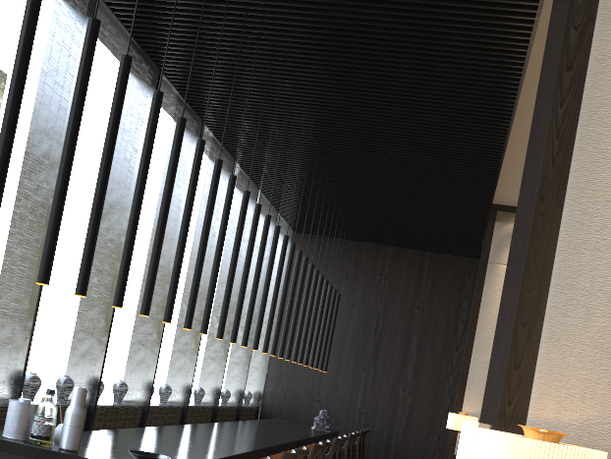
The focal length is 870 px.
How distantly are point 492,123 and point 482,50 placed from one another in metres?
1.57

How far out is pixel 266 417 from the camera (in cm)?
1490

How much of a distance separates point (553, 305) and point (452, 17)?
355 cm

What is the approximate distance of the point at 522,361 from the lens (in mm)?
2942

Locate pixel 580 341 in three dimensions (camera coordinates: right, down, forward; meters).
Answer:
(0.91, 0.37, 2.94)

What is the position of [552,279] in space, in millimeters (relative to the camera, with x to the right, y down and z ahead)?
(830, 173, 2993)

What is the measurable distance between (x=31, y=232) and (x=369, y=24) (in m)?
2.84

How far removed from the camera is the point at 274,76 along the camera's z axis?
780 cm

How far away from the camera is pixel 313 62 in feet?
24.0

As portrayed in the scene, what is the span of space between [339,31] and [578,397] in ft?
14.1

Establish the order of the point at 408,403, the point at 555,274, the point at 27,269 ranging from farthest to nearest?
the point at 408,403 > the point at 27,269 > the point at 555,274

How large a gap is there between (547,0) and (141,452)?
13.3ft

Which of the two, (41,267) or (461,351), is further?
(461,351)

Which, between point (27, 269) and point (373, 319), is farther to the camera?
point (373, 319)

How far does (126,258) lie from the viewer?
489 cm

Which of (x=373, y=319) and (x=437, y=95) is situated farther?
(x=373, y=319)

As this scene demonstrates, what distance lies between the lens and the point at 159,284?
9.14m

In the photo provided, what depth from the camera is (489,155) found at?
9.03 metres

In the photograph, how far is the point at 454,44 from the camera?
21.4 ft

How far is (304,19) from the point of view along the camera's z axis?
6524 millimetres

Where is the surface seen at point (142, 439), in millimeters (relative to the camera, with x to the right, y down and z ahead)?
(-1234, 1591, 6422)

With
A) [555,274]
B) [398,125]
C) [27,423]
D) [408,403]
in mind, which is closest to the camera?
[555,274]

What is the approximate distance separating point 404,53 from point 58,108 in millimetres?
2652
